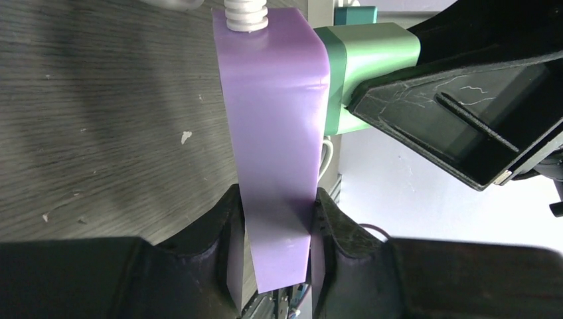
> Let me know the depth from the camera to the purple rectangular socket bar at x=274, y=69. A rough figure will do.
8 cm
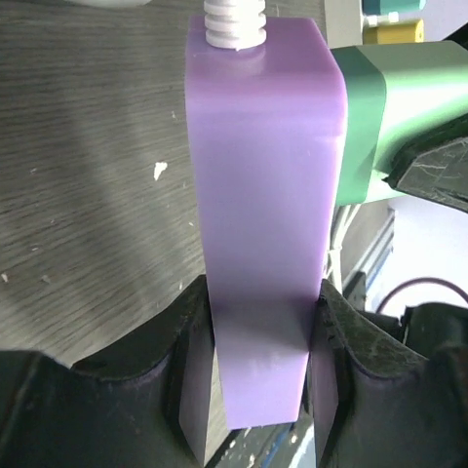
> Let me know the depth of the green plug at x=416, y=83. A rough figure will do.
10 cm
